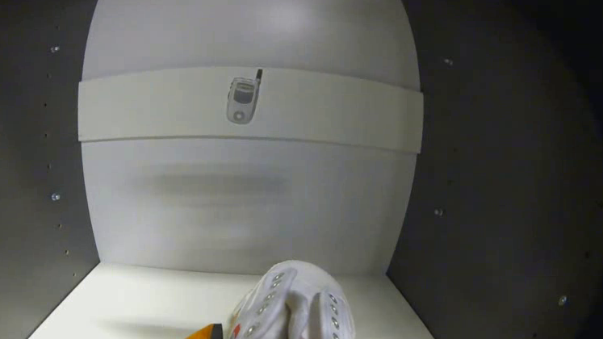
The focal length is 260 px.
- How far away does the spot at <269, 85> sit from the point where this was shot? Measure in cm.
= 22.0
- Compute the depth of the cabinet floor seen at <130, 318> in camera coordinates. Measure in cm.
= 14.8
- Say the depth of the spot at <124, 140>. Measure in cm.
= 20.1
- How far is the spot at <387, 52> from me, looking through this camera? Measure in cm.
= 23.8
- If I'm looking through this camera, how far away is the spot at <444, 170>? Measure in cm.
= 21.8
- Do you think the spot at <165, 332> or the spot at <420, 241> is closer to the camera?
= spot at <165, 332>
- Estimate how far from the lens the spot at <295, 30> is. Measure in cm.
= 21.9
